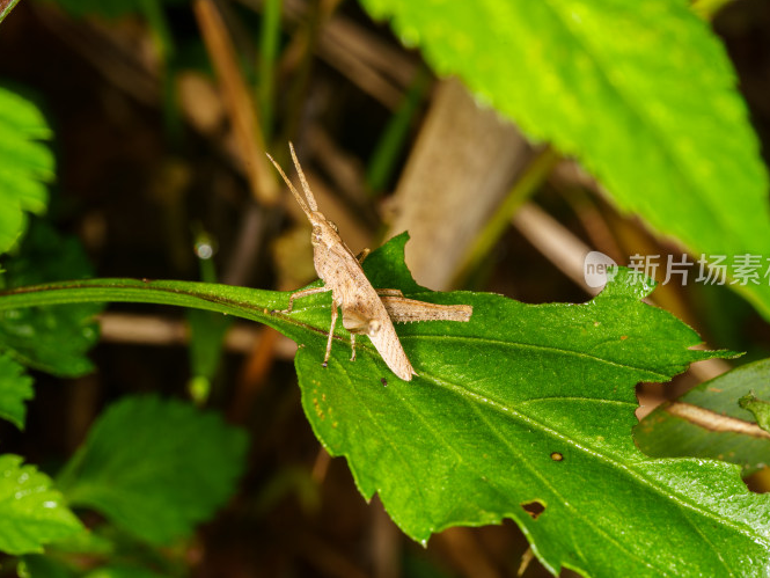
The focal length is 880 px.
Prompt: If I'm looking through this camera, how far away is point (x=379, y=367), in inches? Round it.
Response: ~4in.

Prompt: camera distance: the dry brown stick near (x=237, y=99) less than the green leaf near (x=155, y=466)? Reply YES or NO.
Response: NO.

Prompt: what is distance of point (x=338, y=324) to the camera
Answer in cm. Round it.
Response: ~11cm.

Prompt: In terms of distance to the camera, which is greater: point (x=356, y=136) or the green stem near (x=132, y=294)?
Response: Point (x=356, y=136).

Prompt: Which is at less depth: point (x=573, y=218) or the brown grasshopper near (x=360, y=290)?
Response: The brown grasshopper near (x=360, y=290).

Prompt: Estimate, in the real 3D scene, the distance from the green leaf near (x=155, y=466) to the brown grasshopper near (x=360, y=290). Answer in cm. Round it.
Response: ~6cm.

